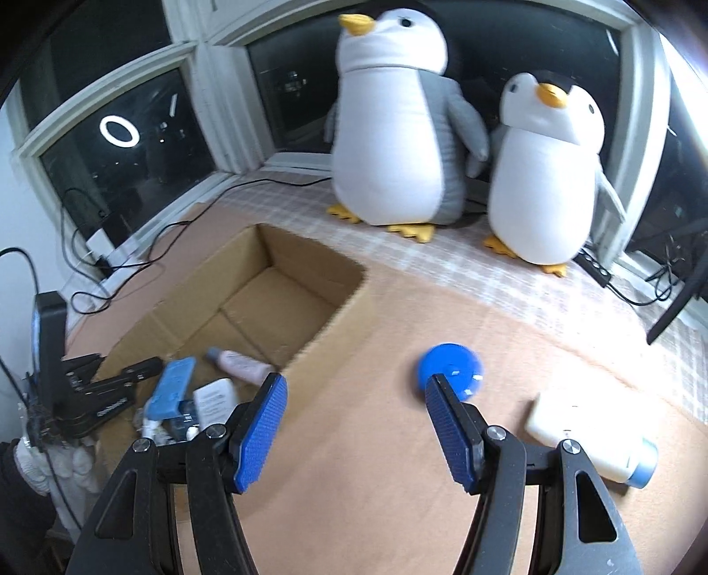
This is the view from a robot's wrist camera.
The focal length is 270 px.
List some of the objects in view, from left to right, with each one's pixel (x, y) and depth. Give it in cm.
1. white container: [215, 402], 18.6 cm
2. white bottle: [248, 369], 20.7 cm
3. cardboard box: [296, 304], 26.6 cm
4. penguin plush toy: [405, 136], 23.2 cm
5. blue round lid: [462, 368], 19.3 cm
6. penguin plush toy: [548, 175], 18.0 cm

